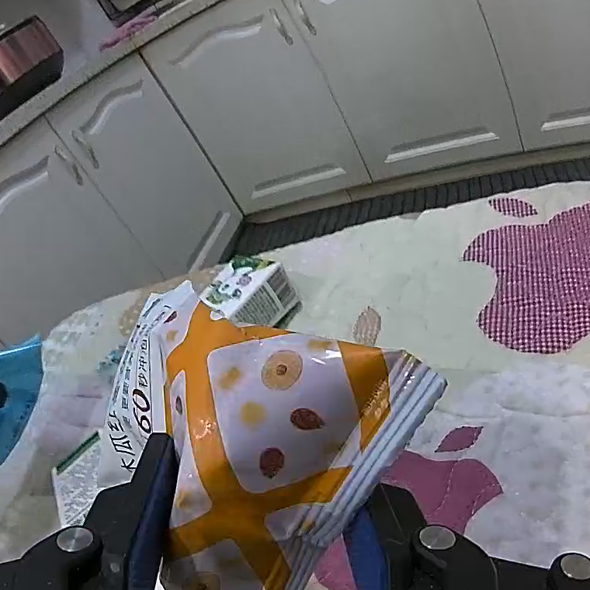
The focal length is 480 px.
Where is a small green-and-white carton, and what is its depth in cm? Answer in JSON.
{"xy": [257, 293], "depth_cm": 30.6}
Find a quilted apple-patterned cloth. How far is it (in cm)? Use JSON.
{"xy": [567, 273], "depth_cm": 22.8}
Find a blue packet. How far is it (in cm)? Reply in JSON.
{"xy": [8, 382], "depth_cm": 28.9}
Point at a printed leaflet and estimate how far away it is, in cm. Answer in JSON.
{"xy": [78, 475], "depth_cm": 27.9}
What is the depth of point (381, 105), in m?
1.144
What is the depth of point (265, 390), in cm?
9.3
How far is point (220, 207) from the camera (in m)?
1.506
